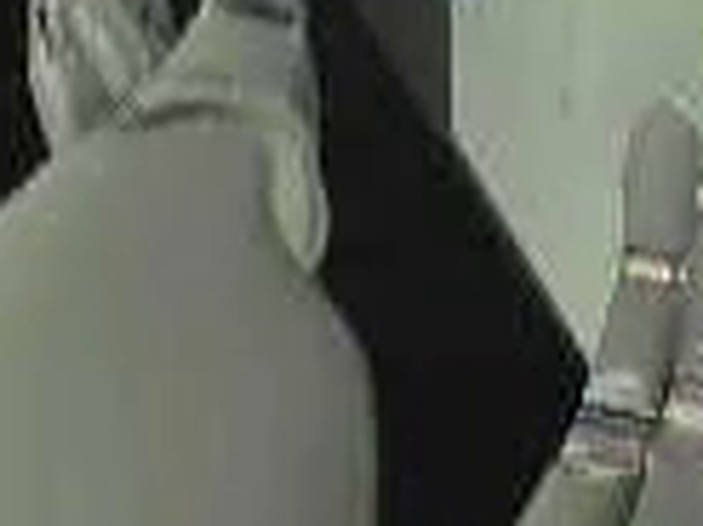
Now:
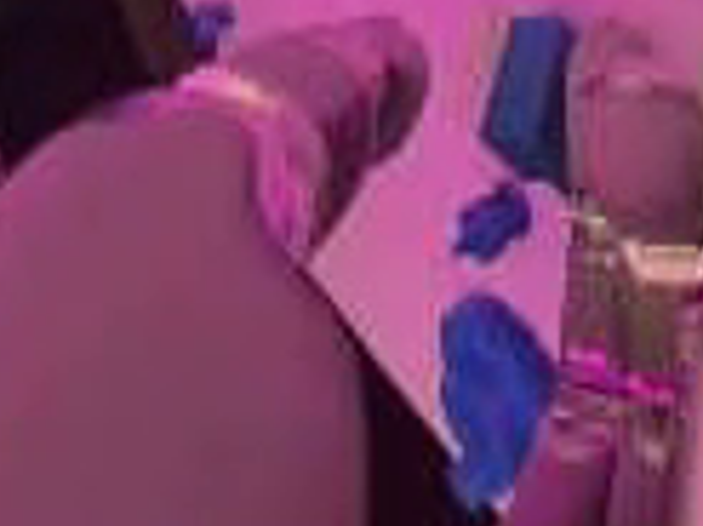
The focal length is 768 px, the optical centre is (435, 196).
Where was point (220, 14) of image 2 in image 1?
out of view
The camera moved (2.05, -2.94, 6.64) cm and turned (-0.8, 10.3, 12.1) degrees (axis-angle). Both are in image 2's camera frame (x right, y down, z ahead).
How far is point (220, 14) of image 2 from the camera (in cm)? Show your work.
Match in image 1: out of view, so can't triangulate
Estimated depth ~ 30.0 cm
